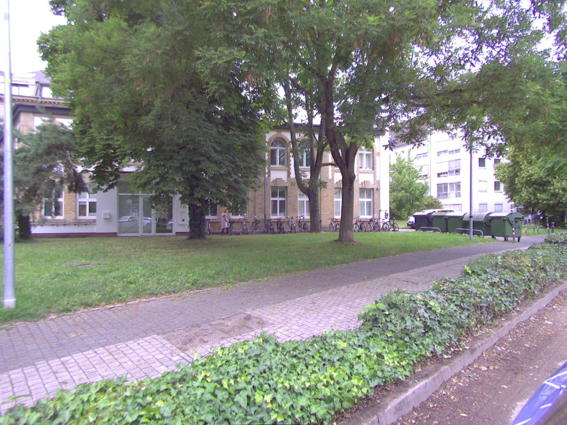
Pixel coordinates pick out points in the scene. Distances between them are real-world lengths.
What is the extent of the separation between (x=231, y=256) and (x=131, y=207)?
15398 mm

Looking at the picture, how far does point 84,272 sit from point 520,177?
3665 cm

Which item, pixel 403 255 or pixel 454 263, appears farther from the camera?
pixel 403 255

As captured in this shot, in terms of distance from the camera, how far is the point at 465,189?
4941 cm

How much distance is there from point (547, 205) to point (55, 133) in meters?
37.6

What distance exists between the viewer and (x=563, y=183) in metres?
30.5

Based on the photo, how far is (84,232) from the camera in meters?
20.2

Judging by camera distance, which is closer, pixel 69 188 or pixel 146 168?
pixel 146 168

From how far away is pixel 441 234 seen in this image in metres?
19.2

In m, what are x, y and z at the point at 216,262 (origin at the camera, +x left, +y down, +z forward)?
(1.66, 1.21, 8.70)

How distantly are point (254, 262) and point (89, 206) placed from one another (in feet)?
58.8

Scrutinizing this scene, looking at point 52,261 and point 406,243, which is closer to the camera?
point 52,261

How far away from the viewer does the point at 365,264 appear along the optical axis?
8904 mm

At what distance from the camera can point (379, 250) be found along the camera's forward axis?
1097cm

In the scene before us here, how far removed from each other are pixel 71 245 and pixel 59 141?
452 centimetres

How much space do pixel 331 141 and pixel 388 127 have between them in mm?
5299

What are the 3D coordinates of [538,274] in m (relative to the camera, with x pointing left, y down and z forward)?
(-4.02, 0.94, 5.69)

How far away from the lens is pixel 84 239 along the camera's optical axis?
1734 centimetres

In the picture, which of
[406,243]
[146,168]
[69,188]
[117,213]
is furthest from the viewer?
[117,213]

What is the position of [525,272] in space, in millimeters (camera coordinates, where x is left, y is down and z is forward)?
(-3712, 882, 5539)

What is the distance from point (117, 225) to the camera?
67.8ft

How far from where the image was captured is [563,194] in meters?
30.6

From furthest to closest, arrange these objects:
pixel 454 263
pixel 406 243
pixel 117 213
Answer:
pixel 117 213, pixel 406 243, pixel 454 263
